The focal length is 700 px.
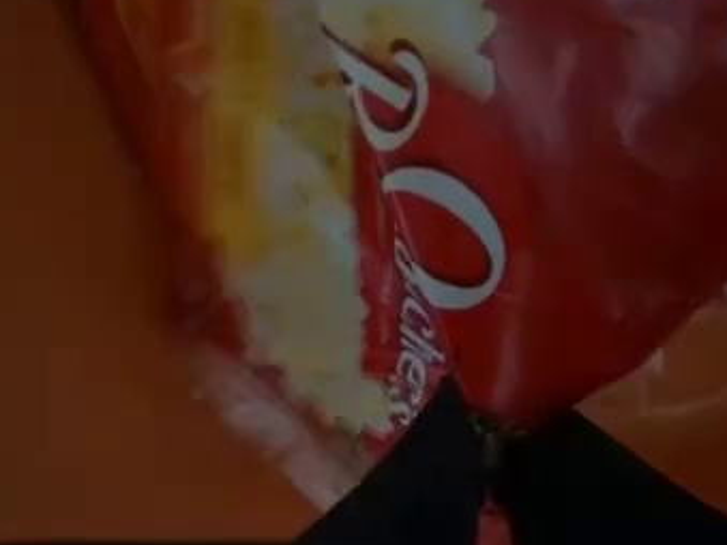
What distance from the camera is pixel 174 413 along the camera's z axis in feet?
0.570

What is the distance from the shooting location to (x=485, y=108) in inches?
3.05

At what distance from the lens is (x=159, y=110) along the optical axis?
0.158 metres

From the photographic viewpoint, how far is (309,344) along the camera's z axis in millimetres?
167

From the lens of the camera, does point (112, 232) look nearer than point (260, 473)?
Yes

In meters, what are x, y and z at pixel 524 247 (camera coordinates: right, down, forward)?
(0.019, -0.003, 0.081)

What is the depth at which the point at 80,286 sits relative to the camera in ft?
0.511

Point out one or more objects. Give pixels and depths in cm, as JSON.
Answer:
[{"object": "red packet", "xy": [569, 277], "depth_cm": 8.0}]

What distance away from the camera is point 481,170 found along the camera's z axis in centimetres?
8.0

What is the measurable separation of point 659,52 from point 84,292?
0.129 metres

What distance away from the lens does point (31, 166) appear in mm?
148

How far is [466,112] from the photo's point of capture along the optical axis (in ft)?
0.258

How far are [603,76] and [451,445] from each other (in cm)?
4.4

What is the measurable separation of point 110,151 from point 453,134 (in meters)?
0.109

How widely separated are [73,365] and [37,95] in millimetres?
56

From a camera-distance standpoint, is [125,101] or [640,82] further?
[125,101]

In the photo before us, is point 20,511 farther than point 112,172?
No

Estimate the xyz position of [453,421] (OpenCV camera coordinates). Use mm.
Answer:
(11, 19, 86)
